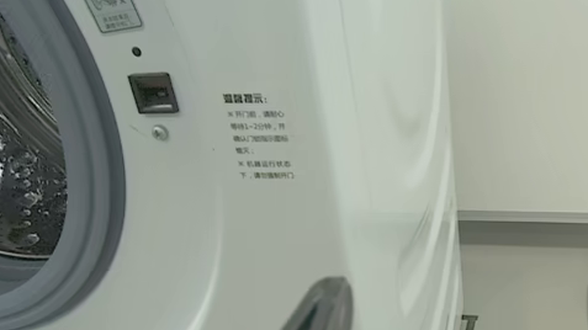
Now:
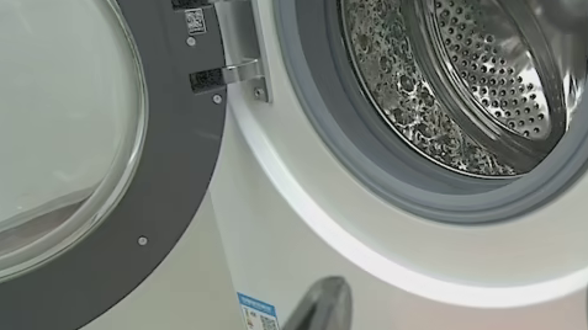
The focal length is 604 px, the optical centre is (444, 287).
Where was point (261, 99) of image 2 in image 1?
out of view
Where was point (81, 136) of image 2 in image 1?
out of view
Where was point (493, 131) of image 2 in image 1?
hidden
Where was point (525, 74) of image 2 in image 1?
hidden
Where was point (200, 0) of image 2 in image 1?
out of view
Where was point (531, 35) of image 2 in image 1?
hidden
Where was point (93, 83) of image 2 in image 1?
out of view
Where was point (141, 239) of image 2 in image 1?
out of view
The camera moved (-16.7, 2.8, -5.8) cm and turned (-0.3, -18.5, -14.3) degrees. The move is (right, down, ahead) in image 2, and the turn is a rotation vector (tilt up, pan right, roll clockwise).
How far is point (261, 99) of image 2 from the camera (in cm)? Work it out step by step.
Same point in image 1: out of view, so can't triangulate
Depth ≈ 57.8 cm
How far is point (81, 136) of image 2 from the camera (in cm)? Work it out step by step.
Same point in image 1: out of view, so can't triangulate
Depth ≈ 45.9 cm
